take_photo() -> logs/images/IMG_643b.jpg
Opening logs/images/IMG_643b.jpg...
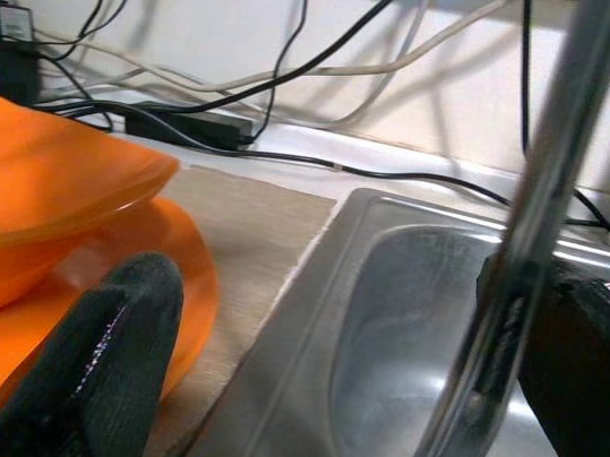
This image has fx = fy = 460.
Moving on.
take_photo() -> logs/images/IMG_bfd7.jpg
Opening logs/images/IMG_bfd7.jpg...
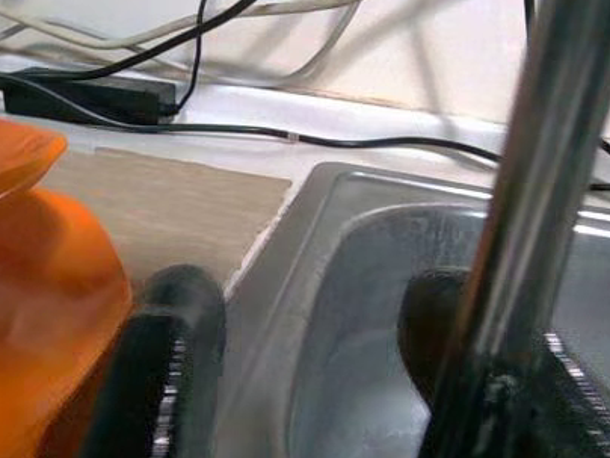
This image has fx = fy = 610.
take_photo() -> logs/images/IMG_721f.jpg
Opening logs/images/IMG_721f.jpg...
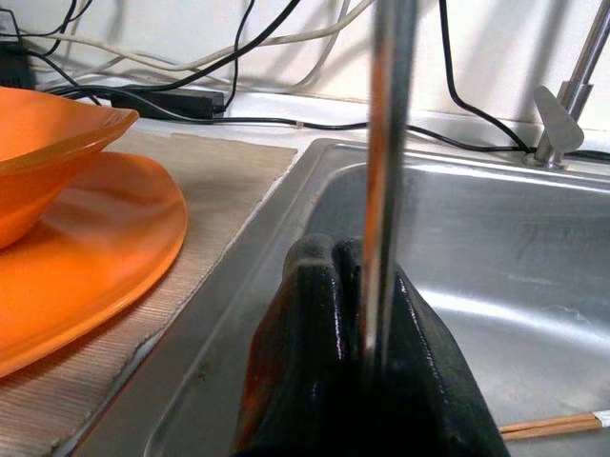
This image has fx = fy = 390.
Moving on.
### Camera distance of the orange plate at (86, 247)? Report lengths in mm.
Around 183 millimetres

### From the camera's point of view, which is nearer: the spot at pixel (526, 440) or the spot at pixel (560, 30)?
The spot at pixel (526, 440)

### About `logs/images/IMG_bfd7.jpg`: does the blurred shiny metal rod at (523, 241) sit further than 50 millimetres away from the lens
Yes

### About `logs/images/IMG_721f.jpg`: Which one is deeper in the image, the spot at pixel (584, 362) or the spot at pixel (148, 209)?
The spot at pixel (584, 362)

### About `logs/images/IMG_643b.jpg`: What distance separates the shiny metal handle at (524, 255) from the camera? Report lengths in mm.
Around 79 millimetres

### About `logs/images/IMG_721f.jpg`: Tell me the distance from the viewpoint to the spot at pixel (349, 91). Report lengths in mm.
Around 511 millimetres

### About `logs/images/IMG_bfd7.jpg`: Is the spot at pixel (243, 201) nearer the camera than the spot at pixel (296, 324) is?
No

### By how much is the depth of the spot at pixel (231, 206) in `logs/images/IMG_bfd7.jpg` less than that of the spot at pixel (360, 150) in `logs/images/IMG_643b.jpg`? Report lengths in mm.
160 millimetres

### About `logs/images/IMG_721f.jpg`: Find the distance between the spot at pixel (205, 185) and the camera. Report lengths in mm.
Around 303 millimetres

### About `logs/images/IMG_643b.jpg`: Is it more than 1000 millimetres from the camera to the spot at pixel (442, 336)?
No

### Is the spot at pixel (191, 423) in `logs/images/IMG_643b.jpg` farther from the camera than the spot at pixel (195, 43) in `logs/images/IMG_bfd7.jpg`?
No

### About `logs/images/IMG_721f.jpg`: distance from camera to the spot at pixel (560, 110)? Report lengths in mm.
Around 387 millimetres

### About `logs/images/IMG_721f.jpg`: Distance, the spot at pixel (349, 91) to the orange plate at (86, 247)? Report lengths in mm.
Around 410 millimetres

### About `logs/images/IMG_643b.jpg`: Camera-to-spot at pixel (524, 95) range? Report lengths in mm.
Around 401 millimetres

